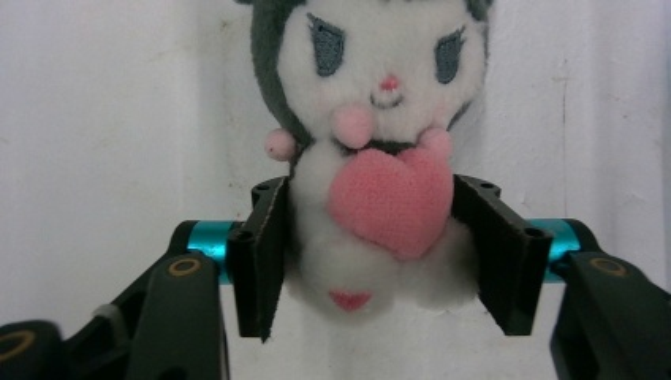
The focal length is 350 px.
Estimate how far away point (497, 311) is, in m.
0.073
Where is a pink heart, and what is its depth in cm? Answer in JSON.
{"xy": [390, 192], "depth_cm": 7.0}
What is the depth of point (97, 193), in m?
0.137
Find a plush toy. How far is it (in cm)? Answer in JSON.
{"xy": [369, 65], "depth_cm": 7.5}
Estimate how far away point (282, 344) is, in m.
0.131
